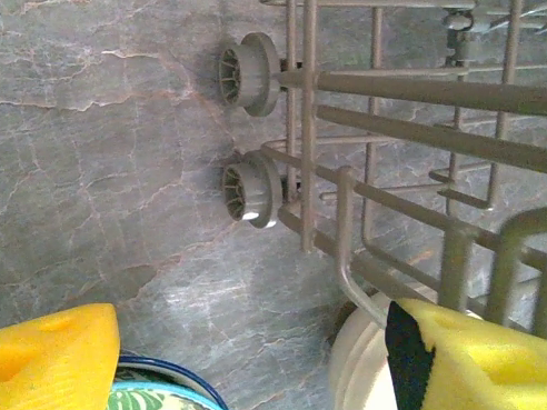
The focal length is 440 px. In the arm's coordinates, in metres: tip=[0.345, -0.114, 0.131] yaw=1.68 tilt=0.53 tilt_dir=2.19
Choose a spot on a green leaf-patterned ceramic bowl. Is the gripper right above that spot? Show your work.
Green leaf-patterned ceramic bowl: at (135, 403)
Where the gripper would land: (132, 192)
Offset right in the image ≈ -0.011 m
Offset up in the image ≈ -0.090 m
Image right, in the arm's axes = (cos(yaw), sin(yaw)) = (cos(1.68), sin(1.68)) = (-0.109, 0.994)
Image up, in the arm's axes = (-sin(yaw), cos(yaw)) = (-0.994, -0.109)
Move = offset right × image right + offset up × image up = -0.011 × (-0.109, 0.994) + (-0.090) × (-0.994, -0.109) = (0.091, -0.001) m
Target = tip + move = (0.345, -0.114) + (0.091, -0.001) = (0.436, -0.115) m
Distance to move = √(0.091² + (-0.001)²) = 0.091 m
Lined up (within 0.02 m)? 0.091 ≥ 0.02, so no
